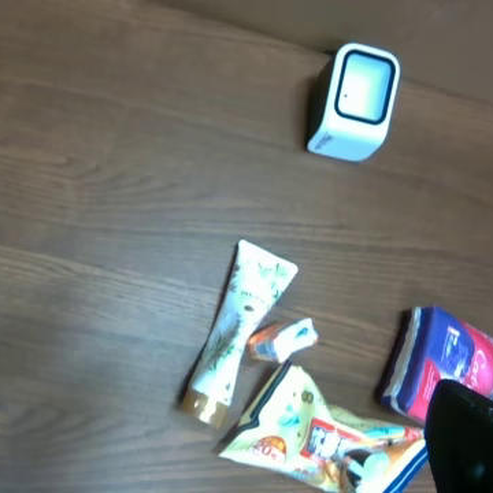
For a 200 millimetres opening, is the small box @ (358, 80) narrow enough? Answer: yep
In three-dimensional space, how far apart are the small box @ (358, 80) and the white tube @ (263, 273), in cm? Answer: 26.9
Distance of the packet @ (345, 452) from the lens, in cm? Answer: 46.9
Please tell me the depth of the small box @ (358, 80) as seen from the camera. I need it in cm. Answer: 54.9
